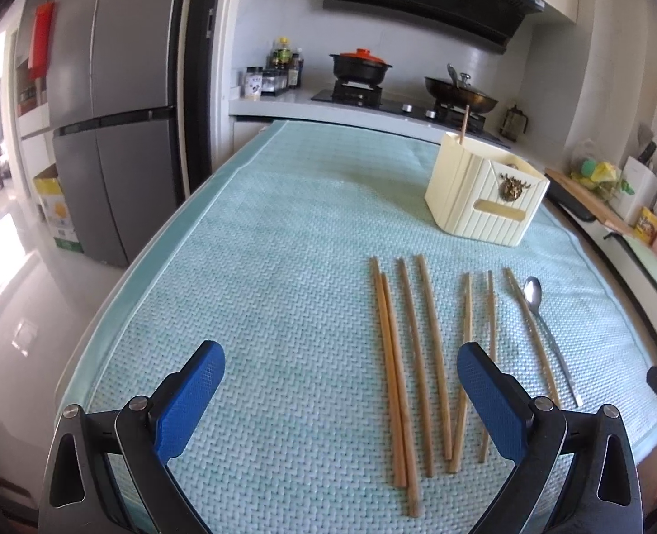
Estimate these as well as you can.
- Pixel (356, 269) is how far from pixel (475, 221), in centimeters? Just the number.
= 20.2
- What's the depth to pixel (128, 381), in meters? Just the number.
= 0.162
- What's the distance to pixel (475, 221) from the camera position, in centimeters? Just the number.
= 35.8
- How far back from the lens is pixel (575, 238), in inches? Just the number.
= 17.8
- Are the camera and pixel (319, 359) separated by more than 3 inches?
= Yes.
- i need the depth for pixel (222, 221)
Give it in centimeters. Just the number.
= 33.7
